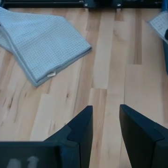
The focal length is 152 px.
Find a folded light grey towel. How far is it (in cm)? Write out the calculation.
Location: (41, 44)
Edge pixels: (12, 53), (53, 15)
Apparent size = sqrt((53 - 12)^2 + (53 - 15)^2) = 56 px
True size ≈ 18.5 cm
Depth = focal length * true size / apparent size = 152 * 18.5 / 56 = 50.2 cm
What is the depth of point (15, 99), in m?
0.414
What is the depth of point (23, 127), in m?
0.380
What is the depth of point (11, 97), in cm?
41.8
